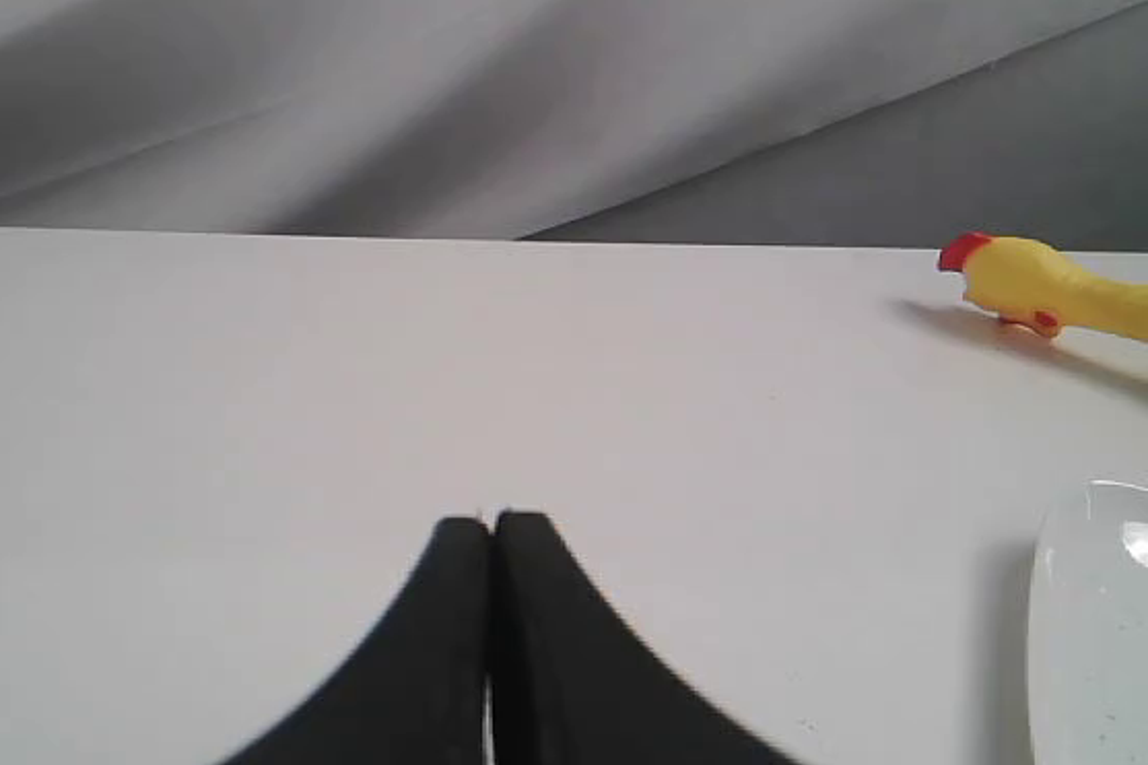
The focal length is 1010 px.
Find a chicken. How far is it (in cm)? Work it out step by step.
Location: (1027, 281)
Opposite edges: (1032, 329), (1059, 253)
Size in the image = sqrt((1059 - 1032)**2 + (329 - 253)**2) = 81 px
Actual size ~ 4.0 cm
Depth = focal length * actual size / size in the image = 1010 * 4.0 / 81 = 49.9 cm
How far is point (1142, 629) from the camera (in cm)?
34.9
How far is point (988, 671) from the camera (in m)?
0.337
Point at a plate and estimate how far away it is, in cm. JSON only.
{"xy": [1091, 563], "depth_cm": 37.7}
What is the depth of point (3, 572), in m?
0.380
